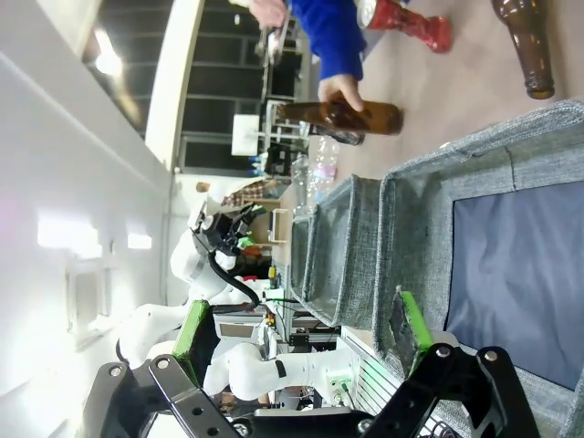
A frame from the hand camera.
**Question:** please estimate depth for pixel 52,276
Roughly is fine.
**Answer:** About 211 centimetres.

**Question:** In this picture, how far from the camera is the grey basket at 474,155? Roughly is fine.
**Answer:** It's roughly 25 centimetres from the lens.

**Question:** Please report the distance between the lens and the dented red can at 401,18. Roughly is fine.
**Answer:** Close to 32 centimetres.

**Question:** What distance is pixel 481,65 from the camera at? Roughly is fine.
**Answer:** The depth is 30 centimetres.

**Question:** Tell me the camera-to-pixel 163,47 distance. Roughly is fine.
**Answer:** Looks like 538 centimetres.

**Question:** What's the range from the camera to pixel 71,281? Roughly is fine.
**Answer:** Around 241 centimetres.

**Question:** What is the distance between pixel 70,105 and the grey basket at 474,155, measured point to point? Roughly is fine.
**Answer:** The distance is about 296 centimetres.

